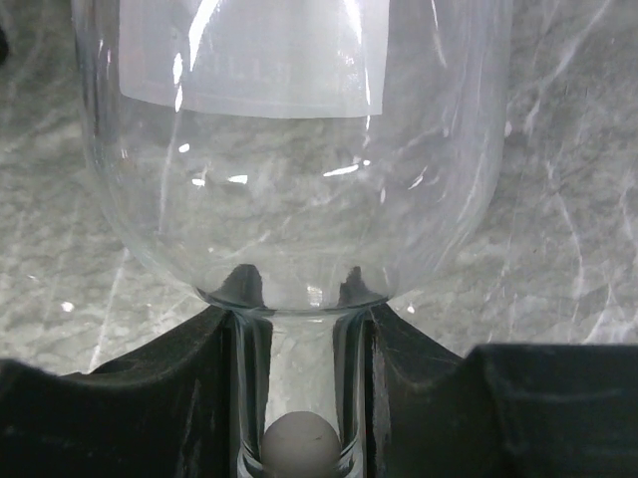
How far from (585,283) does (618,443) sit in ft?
0.888

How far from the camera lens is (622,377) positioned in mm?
32

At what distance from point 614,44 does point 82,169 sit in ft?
1.111

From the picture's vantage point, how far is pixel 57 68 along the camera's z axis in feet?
0.913

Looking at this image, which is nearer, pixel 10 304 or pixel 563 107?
pixel 563 107

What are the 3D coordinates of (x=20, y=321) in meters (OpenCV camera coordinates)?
(-0.198, 0.055, 0.288)

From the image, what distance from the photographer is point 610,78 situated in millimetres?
253

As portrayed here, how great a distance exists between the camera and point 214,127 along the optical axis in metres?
0.272

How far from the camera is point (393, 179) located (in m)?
0.270

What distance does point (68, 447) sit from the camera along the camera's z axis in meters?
0.046

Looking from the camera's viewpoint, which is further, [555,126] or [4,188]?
[4,188]

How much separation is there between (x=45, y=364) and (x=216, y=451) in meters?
0.257

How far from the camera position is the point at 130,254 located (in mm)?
280

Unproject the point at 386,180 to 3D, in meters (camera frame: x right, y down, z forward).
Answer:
(0.042, -0.036, 0.269)

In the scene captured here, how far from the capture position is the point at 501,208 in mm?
261

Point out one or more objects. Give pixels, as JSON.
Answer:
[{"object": "bottle", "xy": [293, 199]}]

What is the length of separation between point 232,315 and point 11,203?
0.836 ft

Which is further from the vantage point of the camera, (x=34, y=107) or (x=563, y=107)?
(x=34, y=107)
